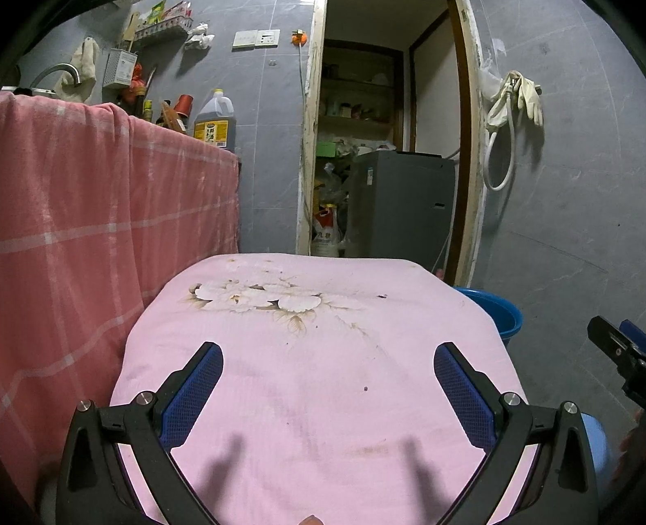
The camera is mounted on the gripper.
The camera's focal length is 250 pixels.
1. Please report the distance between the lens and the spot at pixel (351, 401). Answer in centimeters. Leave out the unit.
15.7
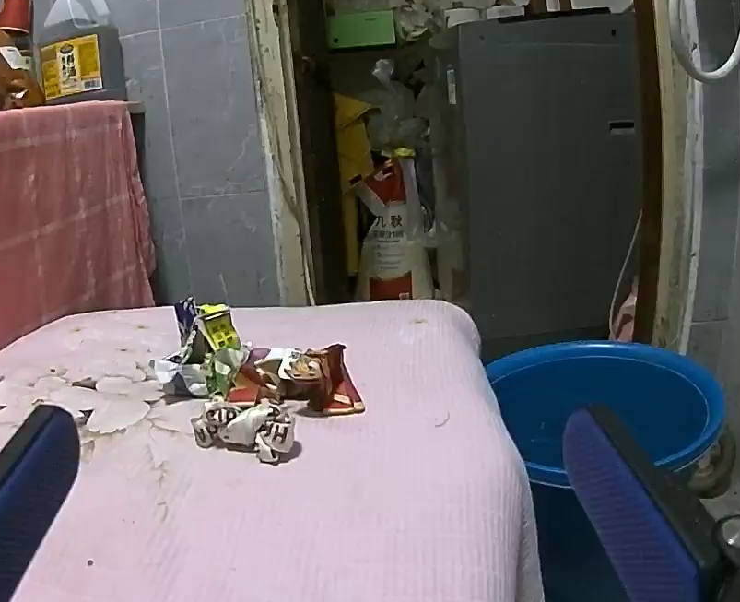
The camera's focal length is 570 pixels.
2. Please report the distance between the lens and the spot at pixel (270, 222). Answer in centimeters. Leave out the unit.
93.8
